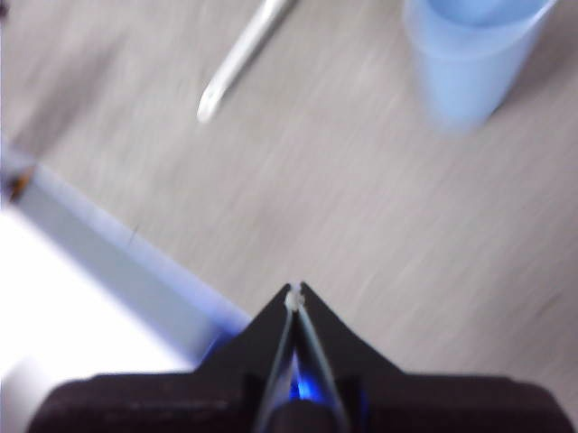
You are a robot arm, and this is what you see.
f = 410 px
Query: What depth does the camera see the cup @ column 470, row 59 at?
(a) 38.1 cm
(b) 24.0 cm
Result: b
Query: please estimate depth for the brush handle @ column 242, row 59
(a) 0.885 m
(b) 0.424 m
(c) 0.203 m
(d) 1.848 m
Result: b
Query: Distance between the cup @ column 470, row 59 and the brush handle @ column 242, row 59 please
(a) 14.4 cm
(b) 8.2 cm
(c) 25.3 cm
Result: c
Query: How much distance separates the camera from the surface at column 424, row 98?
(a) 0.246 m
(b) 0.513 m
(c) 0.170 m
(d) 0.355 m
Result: d
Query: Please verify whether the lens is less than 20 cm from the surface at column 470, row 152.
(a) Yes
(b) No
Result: b
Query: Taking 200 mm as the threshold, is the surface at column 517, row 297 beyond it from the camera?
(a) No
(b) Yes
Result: b
